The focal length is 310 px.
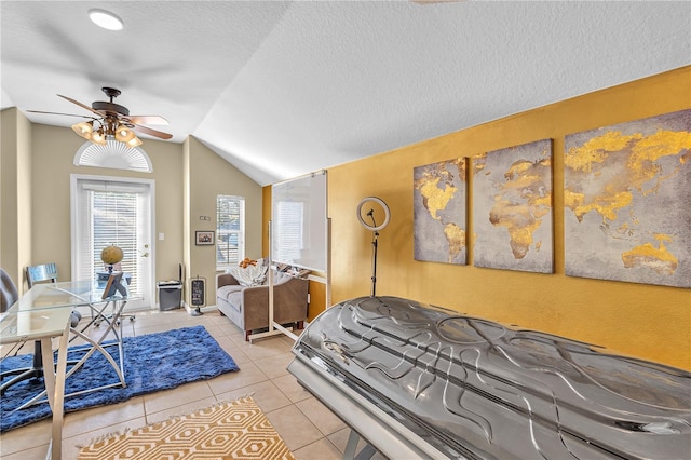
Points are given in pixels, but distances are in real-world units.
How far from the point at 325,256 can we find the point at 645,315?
2.35 metres

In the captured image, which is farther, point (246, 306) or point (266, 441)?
point (246, 306)

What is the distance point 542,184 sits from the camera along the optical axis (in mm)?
1954

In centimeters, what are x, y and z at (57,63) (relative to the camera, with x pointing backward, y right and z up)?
(-269, -252, 146)

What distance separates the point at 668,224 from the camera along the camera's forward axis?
149 centimetres

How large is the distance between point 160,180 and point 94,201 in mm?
958

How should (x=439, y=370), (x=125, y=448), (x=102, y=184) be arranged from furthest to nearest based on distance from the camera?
1. (x=102, y=184)
2. (x=125, y=448)
3. (x=439, y=370)

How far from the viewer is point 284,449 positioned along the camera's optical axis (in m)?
1.99

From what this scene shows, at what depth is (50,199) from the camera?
14.5ft

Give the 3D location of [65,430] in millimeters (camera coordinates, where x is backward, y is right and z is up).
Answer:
(-2152, -1964, -1404)

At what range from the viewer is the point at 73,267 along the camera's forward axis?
457 cm

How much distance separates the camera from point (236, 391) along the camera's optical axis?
2.68 meters

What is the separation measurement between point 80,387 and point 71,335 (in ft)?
4.96

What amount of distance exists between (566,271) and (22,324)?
334 centimetres

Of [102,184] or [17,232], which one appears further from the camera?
[102,184]

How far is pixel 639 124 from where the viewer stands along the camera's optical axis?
158 centimetres

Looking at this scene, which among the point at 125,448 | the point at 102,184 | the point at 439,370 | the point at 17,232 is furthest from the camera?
the point at 102,184

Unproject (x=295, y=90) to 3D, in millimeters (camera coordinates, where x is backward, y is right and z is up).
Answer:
(-2758, -451, 1256)

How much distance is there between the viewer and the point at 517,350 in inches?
51.7

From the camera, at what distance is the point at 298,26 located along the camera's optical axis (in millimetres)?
2133

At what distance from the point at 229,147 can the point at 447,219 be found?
3622mm

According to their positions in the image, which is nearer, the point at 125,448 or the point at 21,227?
the point at 125,448

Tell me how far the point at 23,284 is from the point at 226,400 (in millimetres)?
3436
